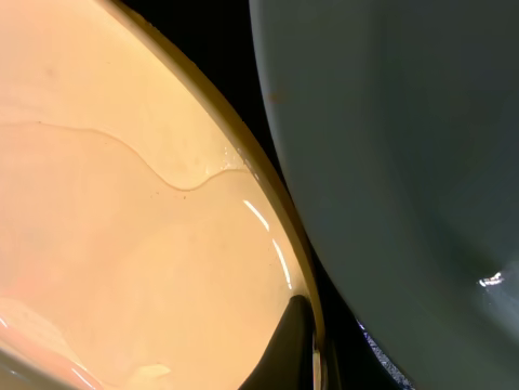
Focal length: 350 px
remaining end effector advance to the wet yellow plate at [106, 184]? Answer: 2.3 centimeters.
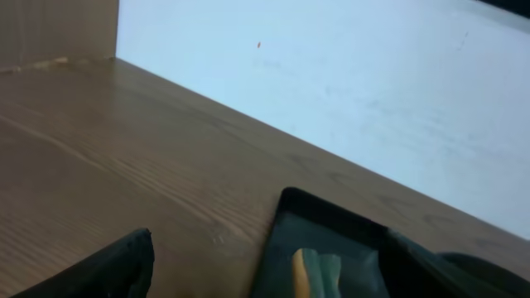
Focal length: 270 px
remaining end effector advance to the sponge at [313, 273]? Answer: 13.0 centimeters.
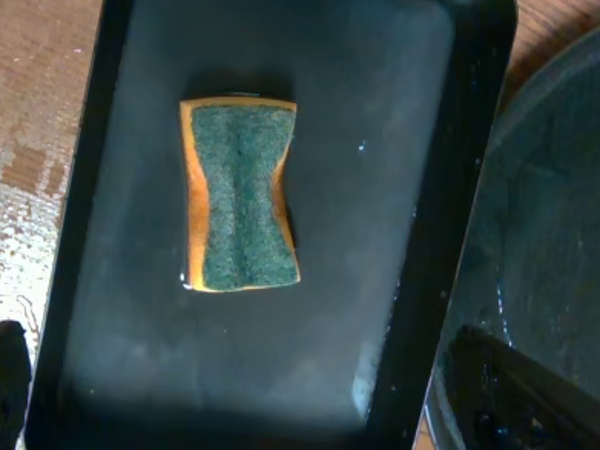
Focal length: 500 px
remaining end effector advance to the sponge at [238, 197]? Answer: 13.1 centimeters.
